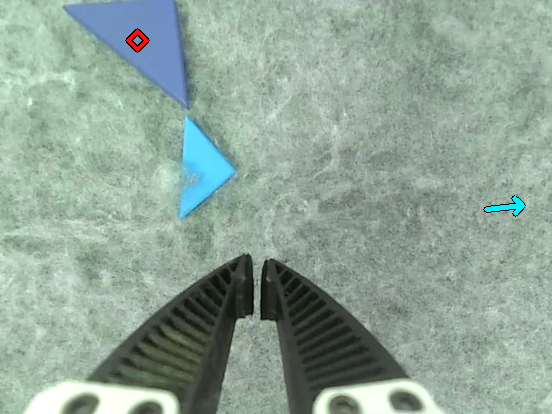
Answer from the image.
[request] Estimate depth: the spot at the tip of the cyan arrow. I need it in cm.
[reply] about 20.6 cm
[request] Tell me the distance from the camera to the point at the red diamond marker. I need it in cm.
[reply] about 17.5 cm
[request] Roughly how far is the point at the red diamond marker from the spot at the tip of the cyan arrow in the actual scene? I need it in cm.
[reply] about 20.7 cm
